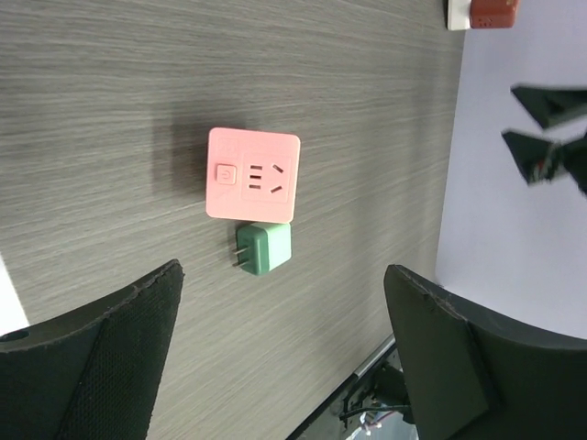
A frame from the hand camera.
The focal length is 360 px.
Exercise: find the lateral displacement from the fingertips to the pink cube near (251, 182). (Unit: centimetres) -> left by 2.4
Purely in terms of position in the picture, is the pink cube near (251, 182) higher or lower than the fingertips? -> higher
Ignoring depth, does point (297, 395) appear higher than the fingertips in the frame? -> no
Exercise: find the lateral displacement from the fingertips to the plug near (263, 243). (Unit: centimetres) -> left by 2.2
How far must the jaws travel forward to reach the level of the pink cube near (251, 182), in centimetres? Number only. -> 8.9
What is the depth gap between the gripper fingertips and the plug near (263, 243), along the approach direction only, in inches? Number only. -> 4.0
